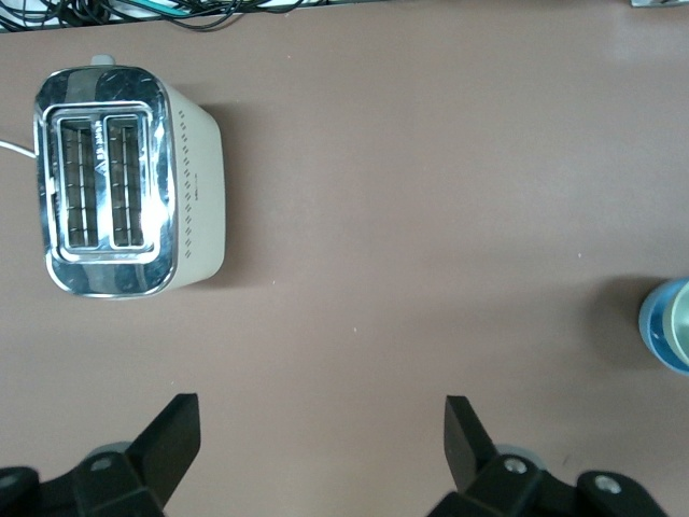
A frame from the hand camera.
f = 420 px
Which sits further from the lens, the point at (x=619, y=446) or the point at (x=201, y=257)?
the point at (x=619, y=446)
